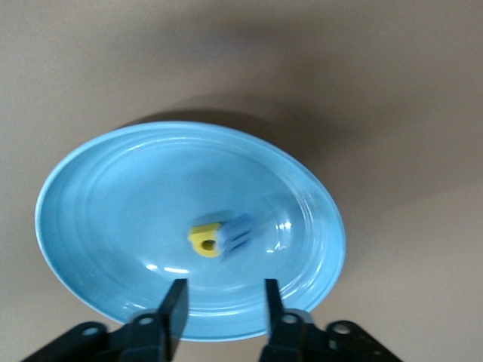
Relative to the hand, does the blue plate at (136, 219) fall on the left or right?
Answer: left
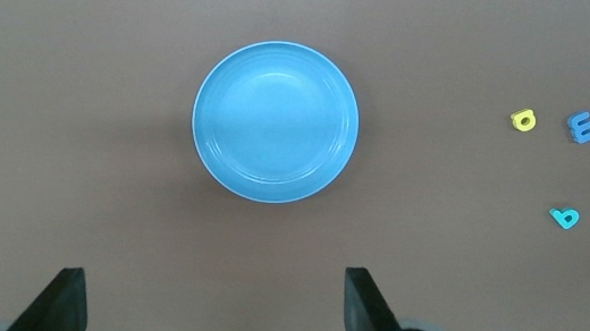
Relative to the hand, does the blue plate at (275, 122) fall on the left or right?
Answer: right
